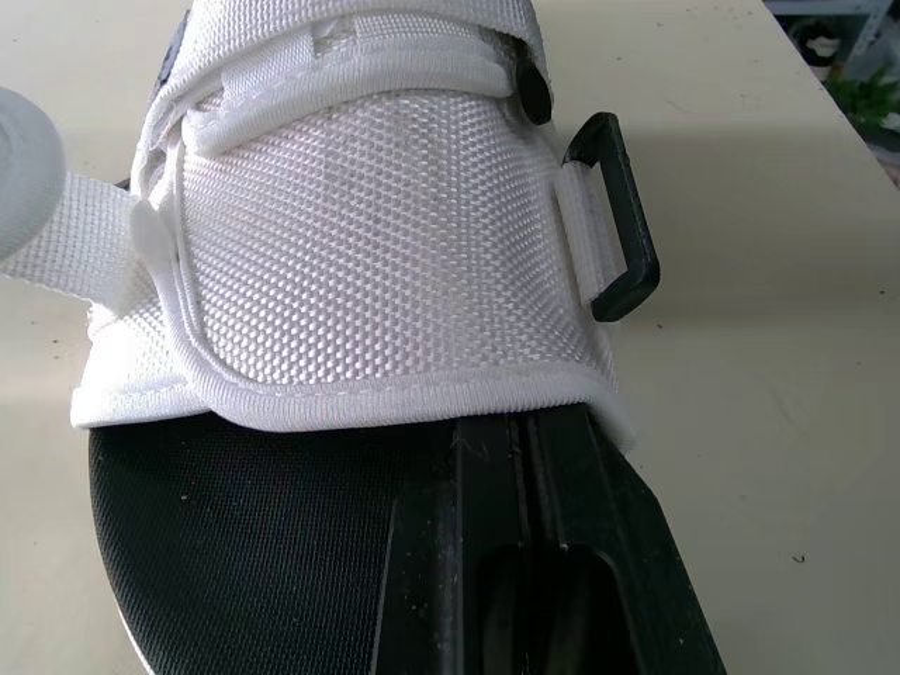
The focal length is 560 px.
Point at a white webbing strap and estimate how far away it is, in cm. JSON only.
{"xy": [82, 259], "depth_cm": 8.8}
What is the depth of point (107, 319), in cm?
9.4
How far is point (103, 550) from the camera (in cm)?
9.0
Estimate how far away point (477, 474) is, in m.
0.062
